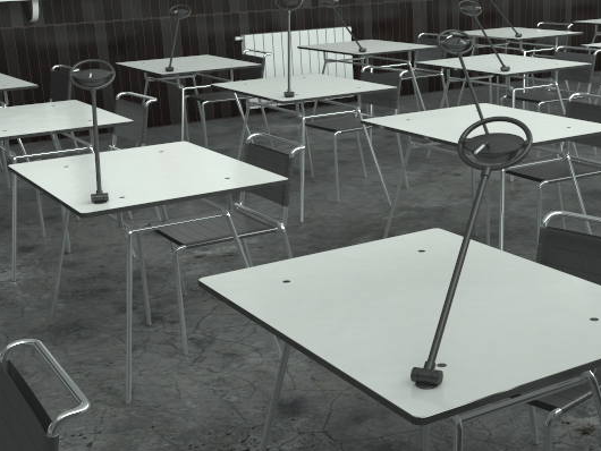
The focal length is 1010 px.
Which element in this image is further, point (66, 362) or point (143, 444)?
point (66, 362)

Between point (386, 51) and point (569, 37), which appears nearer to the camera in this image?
point (386, 51)

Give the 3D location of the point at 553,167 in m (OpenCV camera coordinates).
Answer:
(1.13, -0.26, 4.42)

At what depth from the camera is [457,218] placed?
5.20 metres

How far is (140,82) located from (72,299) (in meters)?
4.19

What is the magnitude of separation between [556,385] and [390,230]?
10.1ft

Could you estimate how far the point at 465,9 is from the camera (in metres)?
6.05

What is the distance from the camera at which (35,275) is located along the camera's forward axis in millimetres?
4634

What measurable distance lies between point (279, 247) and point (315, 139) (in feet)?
9.03

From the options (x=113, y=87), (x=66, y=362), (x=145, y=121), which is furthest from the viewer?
(x=113, y=87)

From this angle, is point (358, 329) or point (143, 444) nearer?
point (358, 329)

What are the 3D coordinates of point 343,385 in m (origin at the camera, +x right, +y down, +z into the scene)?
(0.14, 0.53, 3.31)

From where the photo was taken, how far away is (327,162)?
22.0 feet

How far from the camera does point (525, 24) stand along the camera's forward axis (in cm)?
998

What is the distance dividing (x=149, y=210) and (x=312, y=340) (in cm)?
383

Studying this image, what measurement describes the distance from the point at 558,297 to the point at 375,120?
7.66ft

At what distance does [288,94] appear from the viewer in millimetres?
5136

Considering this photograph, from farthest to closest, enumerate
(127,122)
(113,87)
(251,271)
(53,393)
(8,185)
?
(113,87), (8,185), (127,122), (53,393), (251,271)

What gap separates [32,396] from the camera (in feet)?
5.89

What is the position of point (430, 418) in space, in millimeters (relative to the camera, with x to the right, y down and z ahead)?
(212, 315, 1632)

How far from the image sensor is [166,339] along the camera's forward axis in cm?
380

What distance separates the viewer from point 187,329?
3885 mm

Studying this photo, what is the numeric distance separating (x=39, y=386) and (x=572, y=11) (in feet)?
26.9
